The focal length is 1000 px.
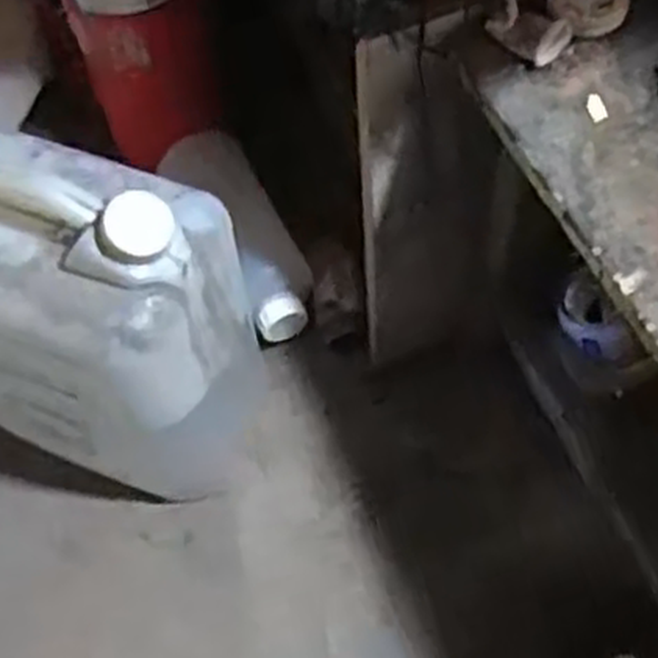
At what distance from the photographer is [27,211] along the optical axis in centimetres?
66.9

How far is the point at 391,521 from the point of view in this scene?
0.89 metres

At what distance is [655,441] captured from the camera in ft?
2.87

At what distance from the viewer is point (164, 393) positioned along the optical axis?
2.256 ft

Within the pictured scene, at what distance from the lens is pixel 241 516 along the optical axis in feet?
2.82

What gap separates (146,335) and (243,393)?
223mm

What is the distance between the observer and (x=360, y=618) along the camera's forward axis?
2.665 ft

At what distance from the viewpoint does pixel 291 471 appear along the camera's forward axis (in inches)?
33.65

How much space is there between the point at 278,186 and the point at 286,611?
0.41 meters

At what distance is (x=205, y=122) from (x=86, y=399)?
0.34 metres

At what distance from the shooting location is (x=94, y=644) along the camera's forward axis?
84.8 cm

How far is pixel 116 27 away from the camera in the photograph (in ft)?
2.80

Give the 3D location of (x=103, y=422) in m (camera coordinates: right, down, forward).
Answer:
(-0.165, 0.068, 0.737)

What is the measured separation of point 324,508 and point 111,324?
0.29m

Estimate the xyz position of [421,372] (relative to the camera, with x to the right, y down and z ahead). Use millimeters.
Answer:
(83, 38, 901)

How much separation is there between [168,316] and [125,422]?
0.377 feet

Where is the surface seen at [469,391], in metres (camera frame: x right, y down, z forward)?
(0.126, 0.054, 0.897)
